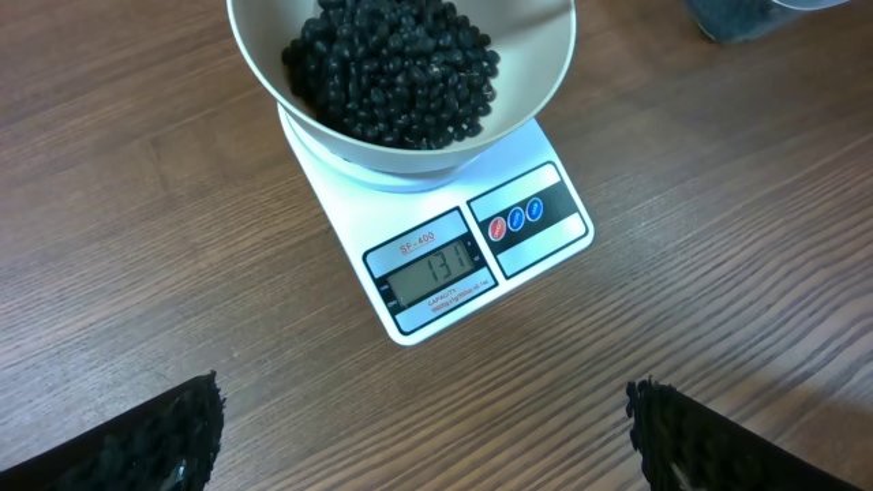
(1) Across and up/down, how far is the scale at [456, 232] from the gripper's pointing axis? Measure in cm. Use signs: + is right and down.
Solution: +1.1, +4.1
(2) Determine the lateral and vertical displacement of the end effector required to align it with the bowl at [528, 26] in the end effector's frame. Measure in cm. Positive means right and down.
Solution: +5.3, -7.4
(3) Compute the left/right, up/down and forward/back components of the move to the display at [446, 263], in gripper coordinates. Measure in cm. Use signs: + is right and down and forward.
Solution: +0.5, +5.7, +16.9
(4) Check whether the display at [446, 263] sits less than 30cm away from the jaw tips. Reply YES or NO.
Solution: YES.
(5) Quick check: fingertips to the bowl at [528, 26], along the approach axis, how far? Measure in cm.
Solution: 21.8
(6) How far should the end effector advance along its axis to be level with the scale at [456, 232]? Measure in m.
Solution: 0.180
